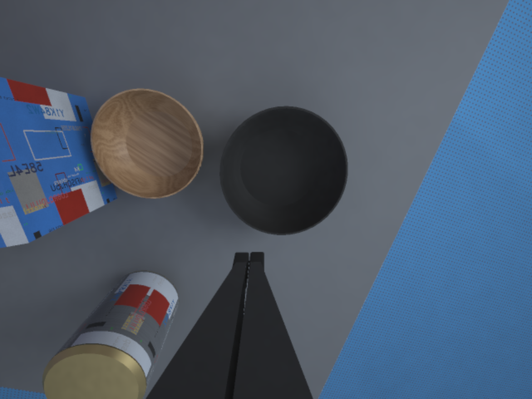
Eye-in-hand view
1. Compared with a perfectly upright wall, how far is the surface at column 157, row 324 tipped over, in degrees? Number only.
0
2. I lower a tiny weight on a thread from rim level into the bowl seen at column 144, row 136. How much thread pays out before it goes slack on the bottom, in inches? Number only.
1.2
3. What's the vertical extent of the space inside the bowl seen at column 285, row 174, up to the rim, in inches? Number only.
1.5
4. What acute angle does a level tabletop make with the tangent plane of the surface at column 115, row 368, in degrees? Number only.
0
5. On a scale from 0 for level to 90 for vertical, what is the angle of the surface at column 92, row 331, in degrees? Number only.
90
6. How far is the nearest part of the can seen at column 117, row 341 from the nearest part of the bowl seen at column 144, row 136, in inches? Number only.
3.7
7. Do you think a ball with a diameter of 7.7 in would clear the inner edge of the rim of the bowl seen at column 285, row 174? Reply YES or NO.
NO
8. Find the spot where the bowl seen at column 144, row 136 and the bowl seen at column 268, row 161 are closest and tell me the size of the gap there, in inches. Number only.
0.7
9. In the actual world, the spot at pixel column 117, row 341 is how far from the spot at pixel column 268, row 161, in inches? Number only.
7.8
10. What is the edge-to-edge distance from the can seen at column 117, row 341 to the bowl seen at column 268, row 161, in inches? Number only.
4.7
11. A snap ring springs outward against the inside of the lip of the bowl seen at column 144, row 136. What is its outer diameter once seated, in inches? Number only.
3.6
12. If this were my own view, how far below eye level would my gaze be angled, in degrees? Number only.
75
